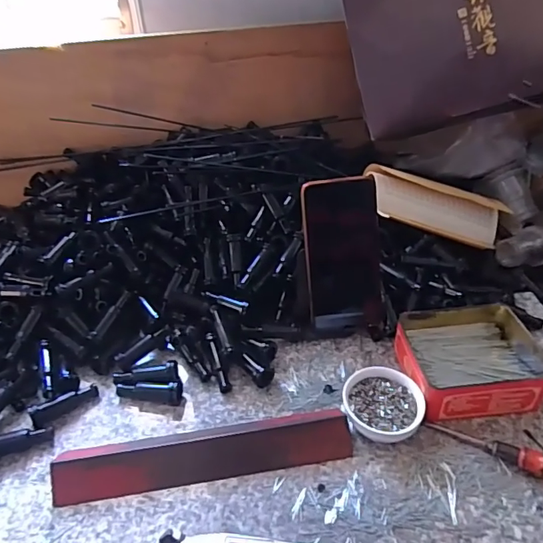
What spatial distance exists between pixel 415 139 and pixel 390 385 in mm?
412

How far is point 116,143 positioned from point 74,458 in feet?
1.355

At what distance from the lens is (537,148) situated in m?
0.669

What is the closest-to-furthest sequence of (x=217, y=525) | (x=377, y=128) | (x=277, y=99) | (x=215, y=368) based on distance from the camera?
(x=217, y=525) < (x=215, y=368) < (x=377, y=128) < (x=277, y=99)

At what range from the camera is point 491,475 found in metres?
0.435

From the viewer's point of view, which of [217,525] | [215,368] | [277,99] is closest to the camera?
[217,525]

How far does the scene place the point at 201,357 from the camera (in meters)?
0.529

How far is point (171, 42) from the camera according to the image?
614 millimetres

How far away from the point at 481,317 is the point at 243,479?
30.6cm

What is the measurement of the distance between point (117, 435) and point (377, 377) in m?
0.260

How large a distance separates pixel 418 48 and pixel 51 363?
0.550 meters

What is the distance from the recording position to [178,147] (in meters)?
0.662

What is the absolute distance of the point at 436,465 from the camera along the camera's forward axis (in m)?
0.442

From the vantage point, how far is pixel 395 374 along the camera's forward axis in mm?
489

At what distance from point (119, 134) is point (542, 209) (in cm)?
61.0

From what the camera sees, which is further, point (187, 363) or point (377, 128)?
point (377, 128)

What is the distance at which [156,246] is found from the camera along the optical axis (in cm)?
60.2

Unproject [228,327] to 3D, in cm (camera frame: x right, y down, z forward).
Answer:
(-4.8, 6.0, 53.2)

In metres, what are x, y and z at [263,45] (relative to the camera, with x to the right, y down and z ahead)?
(-0.011, -0.315, 0.649)

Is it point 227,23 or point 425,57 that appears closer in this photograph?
point 425,57

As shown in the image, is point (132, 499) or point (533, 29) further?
point (533, 29)

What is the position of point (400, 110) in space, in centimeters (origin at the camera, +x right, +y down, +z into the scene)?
(15.9, -20.1, 59.0)

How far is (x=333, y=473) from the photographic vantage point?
0.440 m
